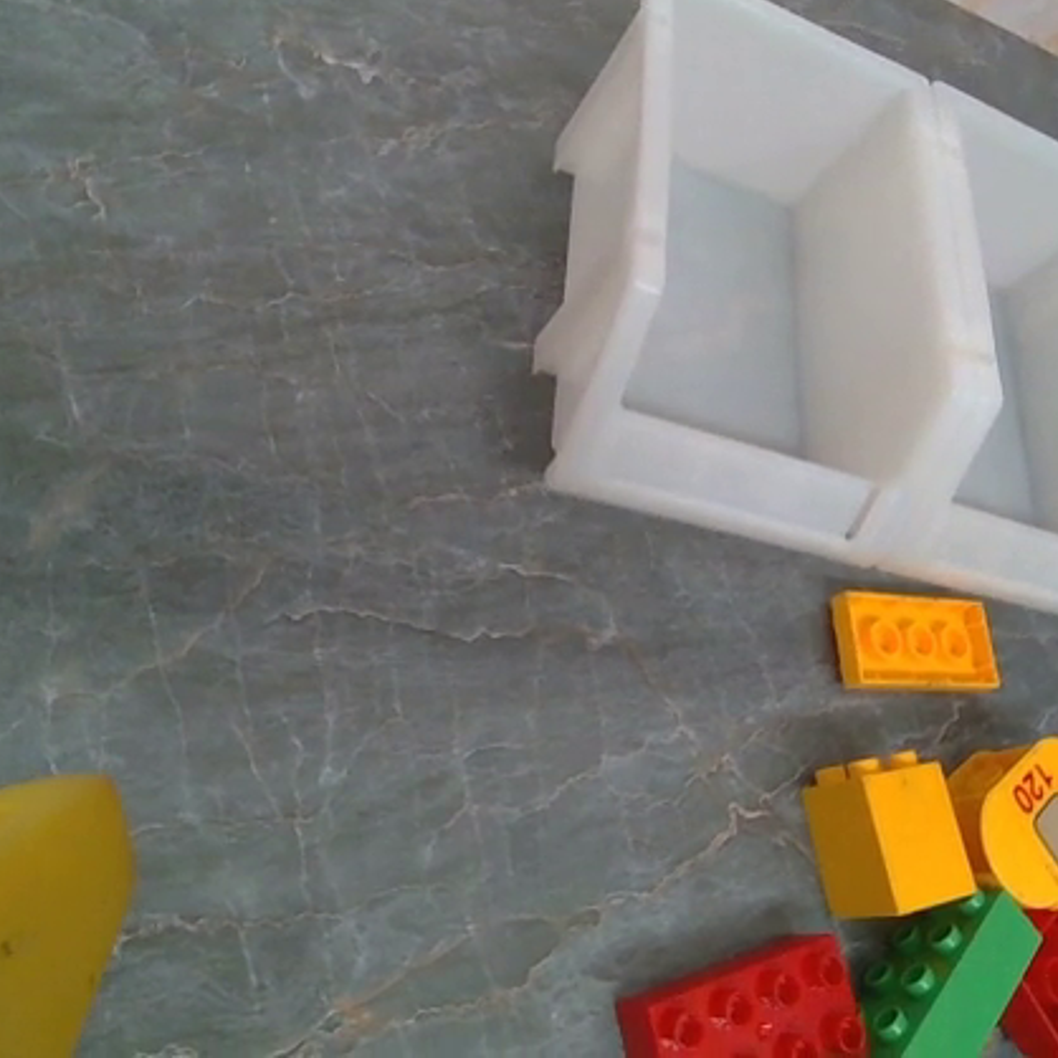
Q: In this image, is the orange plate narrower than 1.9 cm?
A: no
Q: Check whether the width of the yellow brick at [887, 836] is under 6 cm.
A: yes
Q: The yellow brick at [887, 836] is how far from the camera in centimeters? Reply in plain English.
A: It's about 28.9 cm away.
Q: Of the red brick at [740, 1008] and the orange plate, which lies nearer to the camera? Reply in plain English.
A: The red brick is nearer.
